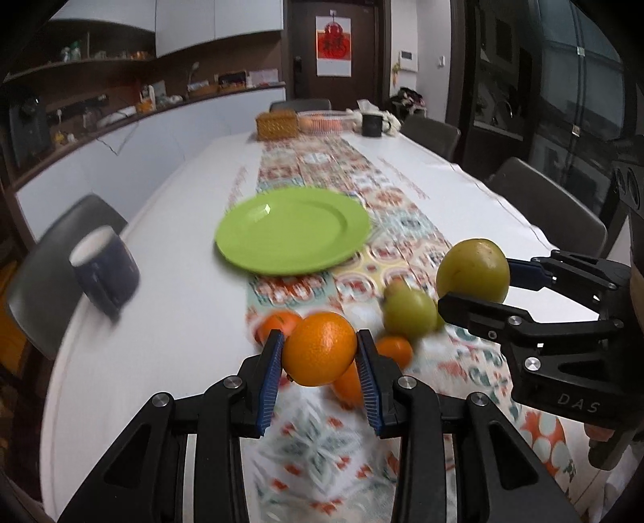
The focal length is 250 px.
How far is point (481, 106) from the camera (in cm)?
179.7
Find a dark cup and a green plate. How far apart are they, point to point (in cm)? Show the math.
Dark cup: at (106, 269), depth ≈ 21.4 cm
Green plate: at (289, 231), depth ≈ 34.9 cm
Gap across the image ≈ 21.9 cm
Depth gap = 34.9 − 21.4 = 13.5 cm
Straight-line distance = √(gap across the image² + depth gap²) = √(21.9² + 13.5²) = 25.7 cm
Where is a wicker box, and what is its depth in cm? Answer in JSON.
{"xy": [278, 124], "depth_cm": 79.3}
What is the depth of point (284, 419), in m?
0.170
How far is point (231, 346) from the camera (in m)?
0.219
